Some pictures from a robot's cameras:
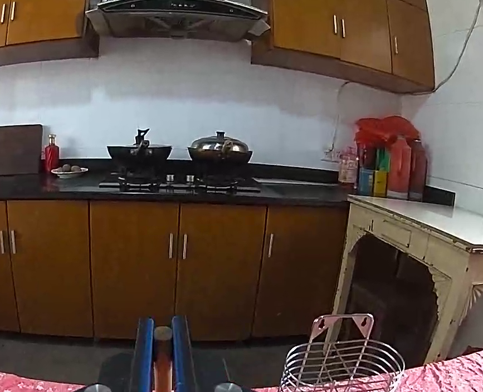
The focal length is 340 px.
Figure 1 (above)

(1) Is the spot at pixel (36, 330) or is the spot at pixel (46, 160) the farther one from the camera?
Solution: the spot at pixel (46, 160)
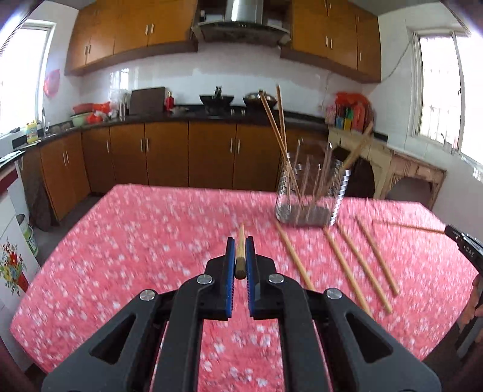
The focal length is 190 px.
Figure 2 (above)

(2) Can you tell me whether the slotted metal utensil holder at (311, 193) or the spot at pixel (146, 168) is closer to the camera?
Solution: the slotted metal utensil holder at (311, 193)
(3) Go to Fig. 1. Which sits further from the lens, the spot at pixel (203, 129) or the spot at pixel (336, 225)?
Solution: the spot at pixel (203, 129)
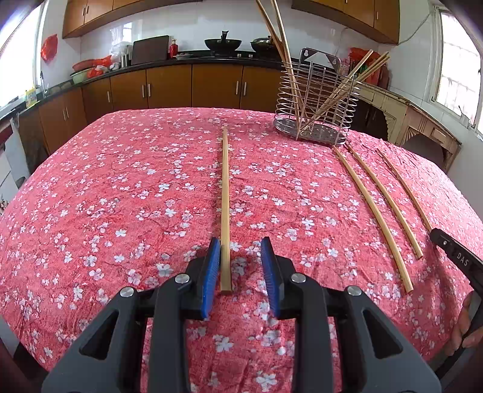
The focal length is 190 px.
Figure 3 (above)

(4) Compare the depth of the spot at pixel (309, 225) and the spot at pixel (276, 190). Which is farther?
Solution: the spot at pixel (276, 190)
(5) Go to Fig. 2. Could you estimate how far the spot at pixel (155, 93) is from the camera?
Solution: 5.2 feet
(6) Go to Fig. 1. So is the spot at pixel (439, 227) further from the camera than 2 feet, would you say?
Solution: yes
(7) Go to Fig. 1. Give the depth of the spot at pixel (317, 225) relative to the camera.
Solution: 5.1 feet
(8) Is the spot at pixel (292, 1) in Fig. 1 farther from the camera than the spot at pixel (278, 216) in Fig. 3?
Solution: yes
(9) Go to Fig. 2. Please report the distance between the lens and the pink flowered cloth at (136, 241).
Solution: 0.9 feet
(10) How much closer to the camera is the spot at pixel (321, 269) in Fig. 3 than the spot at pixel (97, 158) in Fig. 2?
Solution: 4.1 feet
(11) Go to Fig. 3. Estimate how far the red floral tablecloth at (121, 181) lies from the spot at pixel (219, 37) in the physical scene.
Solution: 6.2 feet
